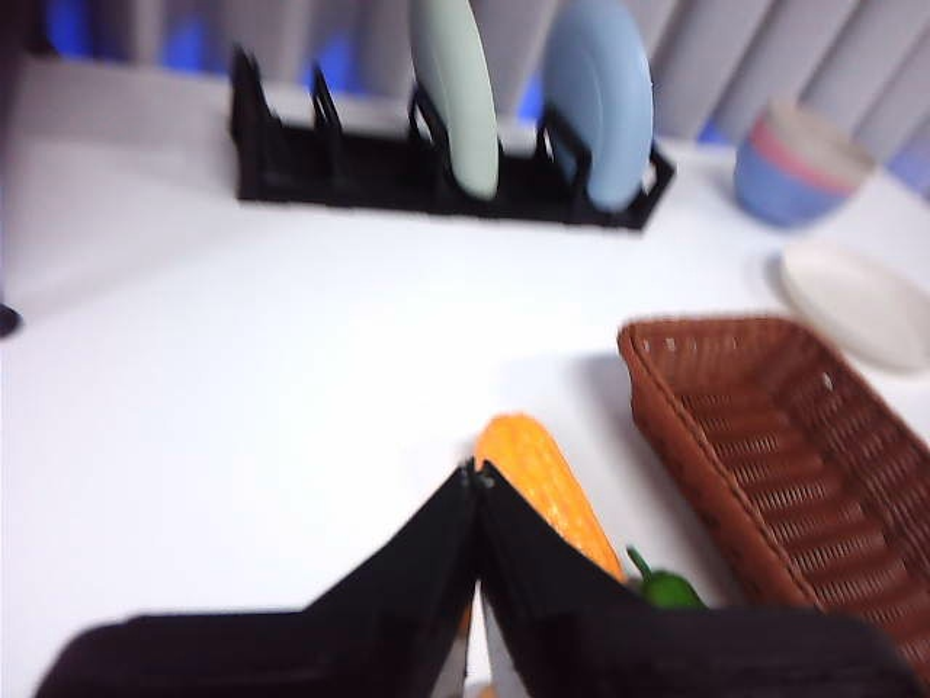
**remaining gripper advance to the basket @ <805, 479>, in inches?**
About 10.9 inches along the axis.

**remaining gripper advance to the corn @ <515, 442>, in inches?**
About 8.2 inches along the axis.

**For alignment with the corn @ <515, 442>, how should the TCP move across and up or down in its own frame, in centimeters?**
Move 2.2 centimeters right and 10.4 centimeters down.

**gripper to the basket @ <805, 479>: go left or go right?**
Right, that's it.

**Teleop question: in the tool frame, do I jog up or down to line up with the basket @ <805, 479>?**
Move the gripper down.

